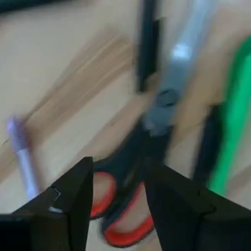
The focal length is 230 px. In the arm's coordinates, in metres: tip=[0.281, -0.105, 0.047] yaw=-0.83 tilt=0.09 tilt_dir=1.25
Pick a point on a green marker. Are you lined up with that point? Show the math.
Green marker: at (235, 104)
Where the gripper would land: (116, 132)
Error right in the picture ~ 0.078 m
Error up in the picture ~ 0.023 m
Picture right, in the arm's axes = (cos(yaw), sin(yaw)) = (cos(-0.83), sin(-0.83)) = (0.675, -0.738)
Picture up, in the arm's axes = (-sin(yaw), cos(yaw)) = (0.738, 0.675)
Move = error right * picture right + error up * picture up = 0.078 * (0.675, -0.738) + 0.023 * (0.738, 0.675) = (0.070, -0.042) m
Target = tip + move = (0.281, -0.105) + (0.070, -0.042) = (0.351, -0.147) m
Distance to move = sqrt(0.070**2 + (-0.042)**2) = 0.082 m
Lined up (within 0.02 m)? 0.082 >= 0.02, so no
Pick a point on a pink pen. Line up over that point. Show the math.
Pink pen: at (23, 150)
Where the gripper would land: (116, 132)
Error right in the picture ~ -0.070 m
Error up in the picture ~ -0.016 m
Picture right, in the arm's axes = (cos(yaw), sin(yaw)) = (cos(-0.83), sin(-0.83)) = (0.675, -0.738)
Picture up, in the arm's axes = (-sin(yaw), cos(yaw)) = (0.738, 0.675)
Move = error right * picture right + error up * picture up = -0.070 * (0.675, -0.738) + (-0.016) * (0.738, 0.675) = (-0.059, 0.041) m
Target = tip + move = (0.281, -0.105) + (-0.059, 0.041) = (0.222, -0.064) m
Distance to move = sqrt((-0.059)**2 + 0.041**2) = 0.072 m
Lined up before the move (within 0.02 m)? 0.072 >= 0.02, so no
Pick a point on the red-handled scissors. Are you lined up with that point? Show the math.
Red-handled scissors: at (156, 129)
Where the gripper would land: (116, 132)
Error right in the picture ~ 0.028 m
Error up in the picture ~ 0.004 m
Picture right, in the arm's axes = (cos(yaw), sin(yaw)) = (cos(-0.83), sin(-0.83)) = (0.675, -0.738)
Picture up, in the arm's axes = (-sin(yaw), cos(yaw)) = (0.738, 0.675)
Move = error right * picture right + error up * picture up = 0.028 * (0.675, -0.738) + 0.004 * (0.738, 0.675) = (0.022, -0.018) m
Target = tip + move = (0.281, -0.105) + (0.022, -0.018) = (0.303, -0.123) m
Distance to move = sqrt(0.022**2 + (-0.018)**2) = 0.028 m
Lined up (within 0.02 m)? 0.028 >= 0.02, so no
